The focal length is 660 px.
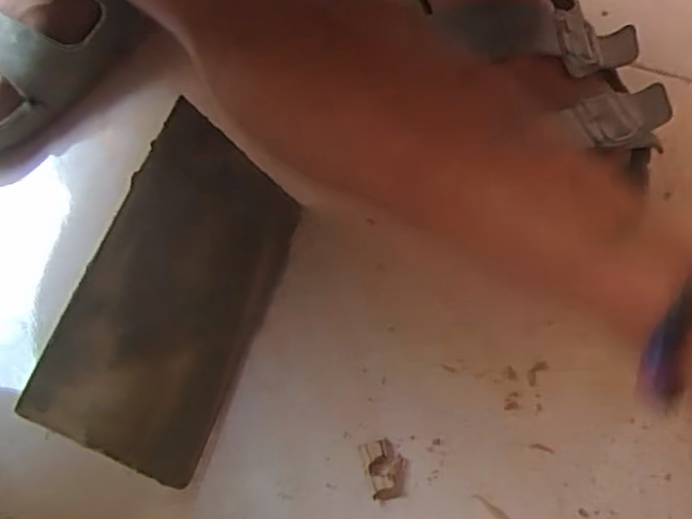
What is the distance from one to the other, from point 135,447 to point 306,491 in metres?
0.08

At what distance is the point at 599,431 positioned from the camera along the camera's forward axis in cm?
29.9

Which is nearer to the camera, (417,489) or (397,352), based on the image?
(417,489)

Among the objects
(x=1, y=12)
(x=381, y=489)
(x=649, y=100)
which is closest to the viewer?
(x=381, y=489)

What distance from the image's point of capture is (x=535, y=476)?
0.950ft

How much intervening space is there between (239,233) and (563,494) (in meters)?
0.20

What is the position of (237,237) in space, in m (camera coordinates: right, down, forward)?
(-0.055, -0.011, 0.339)

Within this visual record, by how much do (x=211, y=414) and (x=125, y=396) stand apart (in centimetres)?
4.5

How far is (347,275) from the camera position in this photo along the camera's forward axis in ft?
1.17

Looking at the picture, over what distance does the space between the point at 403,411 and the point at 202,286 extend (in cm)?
11.1

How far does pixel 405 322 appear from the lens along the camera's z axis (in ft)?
1.10

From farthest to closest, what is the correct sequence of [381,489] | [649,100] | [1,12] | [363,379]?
[1,12], [649,100], [363,379], [381,489]

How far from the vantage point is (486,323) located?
334mm

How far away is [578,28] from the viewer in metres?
0.37

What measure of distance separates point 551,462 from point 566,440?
0.01m

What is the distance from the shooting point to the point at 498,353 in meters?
0.33

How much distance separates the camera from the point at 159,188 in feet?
1.00

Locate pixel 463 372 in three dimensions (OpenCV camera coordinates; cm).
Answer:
(5.7, 5.5, 32.1)

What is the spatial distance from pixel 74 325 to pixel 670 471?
0.856 feet

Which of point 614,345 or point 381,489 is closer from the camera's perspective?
point 381,489

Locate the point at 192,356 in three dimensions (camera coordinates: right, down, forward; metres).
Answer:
(-0.070, 0.044, 0.303)

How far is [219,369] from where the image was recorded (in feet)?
1.03

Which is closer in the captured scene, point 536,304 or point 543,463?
point 543,463
